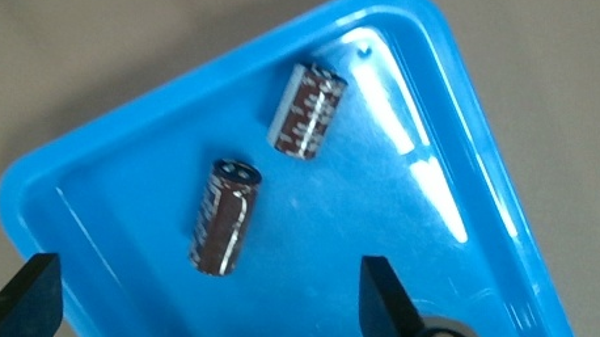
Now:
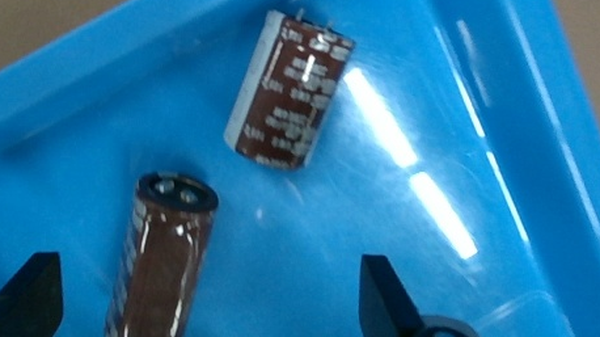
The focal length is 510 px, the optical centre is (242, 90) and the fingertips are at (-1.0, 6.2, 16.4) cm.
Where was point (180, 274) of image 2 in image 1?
[237, 221]
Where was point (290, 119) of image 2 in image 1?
[307, 130]
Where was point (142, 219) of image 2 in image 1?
[217, 188]
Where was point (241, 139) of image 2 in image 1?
[278, 141]
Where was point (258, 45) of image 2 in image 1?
[288, 84]
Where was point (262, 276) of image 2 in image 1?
[287, 225]
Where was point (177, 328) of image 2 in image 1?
[233, 255]
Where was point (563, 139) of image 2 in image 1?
[476, 150]
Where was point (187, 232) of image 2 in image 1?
[242, 196]
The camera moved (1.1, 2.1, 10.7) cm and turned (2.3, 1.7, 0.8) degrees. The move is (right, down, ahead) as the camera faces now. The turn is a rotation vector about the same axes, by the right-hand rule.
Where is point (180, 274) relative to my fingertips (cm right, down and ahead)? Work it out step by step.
Same point in image 1: (237, 221)
Lens distortion: small
With the camera's turn undone = (237, 221) rotated by (-2.3, -1.7, -0.8) degrees = (224, 243)
Disparity in x = 224 − 180 = 44 px
Pixels from centre = 224 − 242 = -18 px
Depth = (focal length × move right − pixels from centre × move ahead) ÷ disparity = (510 × 1.1 − (-18) × 10.7) ÷ 44 = (561 − (-192.6)) ÷ 44 = 753.6 ÷ 44 = 17.1 cm
Right of the camera = (x − centre x) × depth ÷ focal length = (180 − 242) × 17.1 ÷ 510 = -2.1 cm
Down from the camera = (y − centre y) × depth ÷ focal length = (274 − 90) × 17.1 ÷ 510 = 6.2 cm
Offset = (right, down, depth) − fingertips = (-2.1, 6.2, 17.1) − (-1.0, 6.2, 16.4) = (-1.1, 0.0, 0.7) cm
Between the fingers? maybe
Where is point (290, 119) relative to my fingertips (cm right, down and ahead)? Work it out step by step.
Same point in image 1: (307, 130)
Lens distortion: small, but the shift is too small to rely on once the turn is undone
Depth by eye ≈ 15.5 cm
Right of the camera = (x − centre x) × depth ÷ focal length = (290 − 242) × 15.5 ÷ 510 = 1.5 cm
Down from the camera = (y − centre y) × depth ÷ focal length = (119 − 90) × 15.5 ÷ 510 = 0.9 cm
Offset = (right, down, depth) − fingertips = (1.5, 0.9, 15.5) − (-1.0, 6.2, 16.4) = (2.5, -5.3, -0.9) cm
Between the fingers? no
